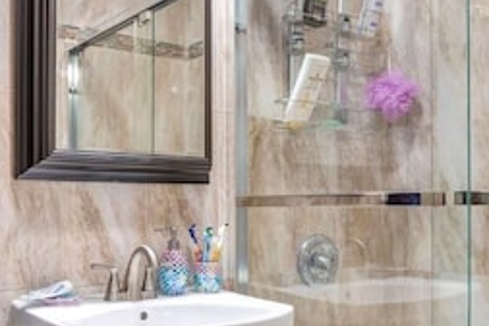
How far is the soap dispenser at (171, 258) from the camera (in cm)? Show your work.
Opposite edges: (172, 229), (172, 296)
Physical span: about 20.9 cm
Apparent span = 296 - 229 = 67 px
Focal length: about 610 px
Depth = focal length * physical span / apparent span = 610 * 20.9 / 67 = 190.3 cm
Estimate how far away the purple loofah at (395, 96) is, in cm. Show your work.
Opposite edges: (368, 81), (412, 110)
Physical span: about 16.8 cm
Apparent span = sqrt((412 - 368)^2 + (110 - 81)^2) = 53 px
Depth = focal length * physical span / apparent span = 610 * 16.8 / 53 = 193.4 cm
